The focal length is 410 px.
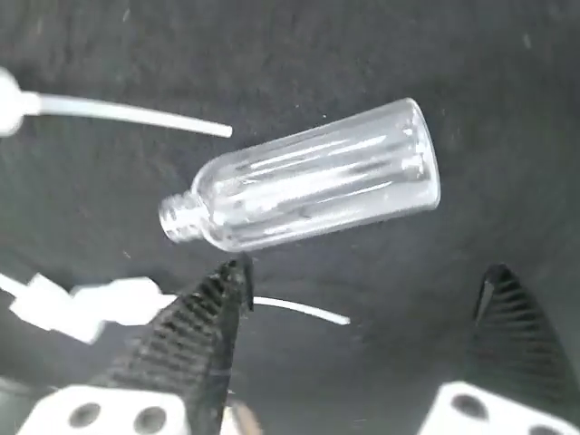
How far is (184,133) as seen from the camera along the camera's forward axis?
181mm

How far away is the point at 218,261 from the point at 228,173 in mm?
52

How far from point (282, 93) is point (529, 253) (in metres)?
0.139

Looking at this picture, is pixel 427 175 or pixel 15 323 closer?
pixel 427 175

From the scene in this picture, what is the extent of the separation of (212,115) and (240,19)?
0.040 m

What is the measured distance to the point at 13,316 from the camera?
248mm

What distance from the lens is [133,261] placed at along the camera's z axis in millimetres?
219

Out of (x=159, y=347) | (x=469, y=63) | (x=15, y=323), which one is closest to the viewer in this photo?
(x=159, y=347)

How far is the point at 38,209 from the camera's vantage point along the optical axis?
20.7 cm

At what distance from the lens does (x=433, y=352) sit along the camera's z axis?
0.235 m

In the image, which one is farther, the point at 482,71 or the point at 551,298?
the point at 551,298

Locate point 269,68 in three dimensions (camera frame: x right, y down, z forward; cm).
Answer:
(-0.6, -5.7, 16.4)

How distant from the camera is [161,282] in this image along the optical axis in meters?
0.225

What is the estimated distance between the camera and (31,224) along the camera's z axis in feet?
0.694

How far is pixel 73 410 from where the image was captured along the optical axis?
0.242 ft

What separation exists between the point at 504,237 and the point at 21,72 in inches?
8.89

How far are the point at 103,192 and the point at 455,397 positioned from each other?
6.96 inches

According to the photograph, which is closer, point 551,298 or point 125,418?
point 125,418

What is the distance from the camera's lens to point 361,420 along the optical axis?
0.271 m

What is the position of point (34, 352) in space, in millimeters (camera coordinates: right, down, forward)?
(-160, 90, 264)

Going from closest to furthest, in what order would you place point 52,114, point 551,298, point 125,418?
point 125,418 → point 52,114 → point 551,298

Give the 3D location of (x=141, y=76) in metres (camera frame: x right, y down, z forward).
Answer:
(-0.059, -0.056, 0.170)

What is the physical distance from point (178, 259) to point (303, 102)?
10.5 centimetres
